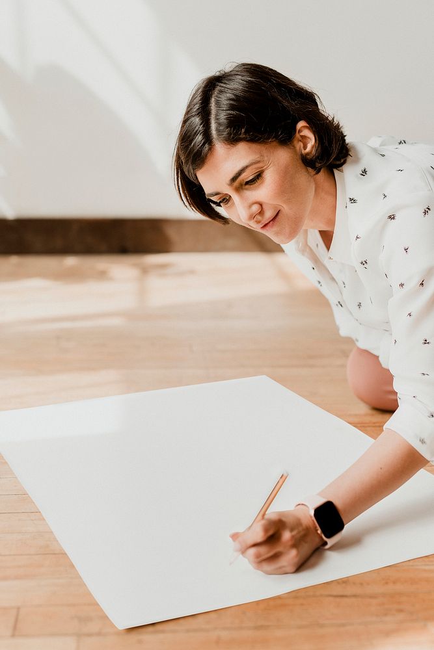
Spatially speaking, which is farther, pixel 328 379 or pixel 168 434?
pixel 328 379

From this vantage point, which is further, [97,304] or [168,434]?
[97,304]

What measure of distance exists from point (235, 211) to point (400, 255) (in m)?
0.29

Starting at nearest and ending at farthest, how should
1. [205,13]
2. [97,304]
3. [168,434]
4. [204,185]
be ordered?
[204,185] → [168,434] → [97,304] → [205,13]

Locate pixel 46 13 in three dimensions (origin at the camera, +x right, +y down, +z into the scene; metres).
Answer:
(-0.71, -1.30, 3.10)

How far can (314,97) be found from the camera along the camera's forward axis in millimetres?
1330

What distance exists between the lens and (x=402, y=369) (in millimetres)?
1141

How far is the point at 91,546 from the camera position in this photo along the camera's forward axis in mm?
1152

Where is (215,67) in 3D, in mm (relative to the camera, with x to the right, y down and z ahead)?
(-6, -1119, 3227)

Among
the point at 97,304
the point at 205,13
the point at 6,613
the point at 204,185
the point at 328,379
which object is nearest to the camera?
the point at 6,613

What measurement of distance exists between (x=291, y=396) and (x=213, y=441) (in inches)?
13.0

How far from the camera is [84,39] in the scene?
3148 mm

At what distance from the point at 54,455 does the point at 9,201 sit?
2.16 m

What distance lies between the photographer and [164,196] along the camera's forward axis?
134 inches

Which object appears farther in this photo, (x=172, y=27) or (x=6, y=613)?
(x=172, y=27)

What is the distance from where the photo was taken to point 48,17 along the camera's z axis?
10.2ft

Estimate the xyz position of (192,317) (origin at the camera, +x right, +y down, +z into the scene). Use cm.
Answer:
(-8, -2, 248)

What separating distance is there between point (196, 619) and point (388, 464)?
14.0 inches

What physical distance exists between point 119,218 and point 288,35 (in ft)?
3.59

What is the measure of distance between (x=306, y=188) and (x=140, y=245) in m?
2.25

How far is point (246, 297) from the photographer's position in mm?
2744

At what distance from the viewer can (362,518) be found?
1227mm

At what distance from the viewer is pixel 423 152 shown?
133 cm
